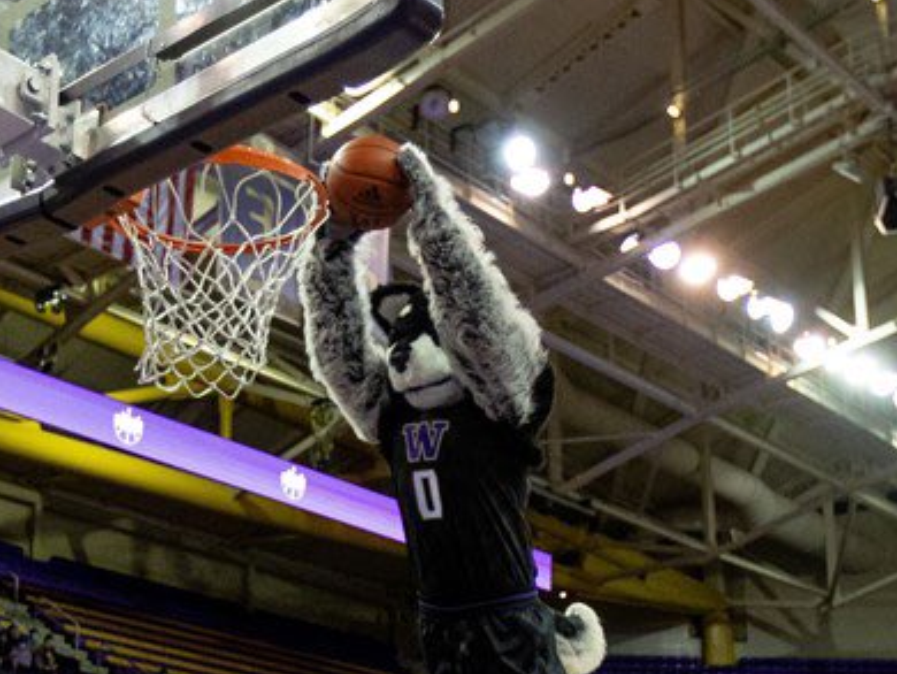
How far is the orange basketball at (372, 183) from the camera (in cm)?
268.4
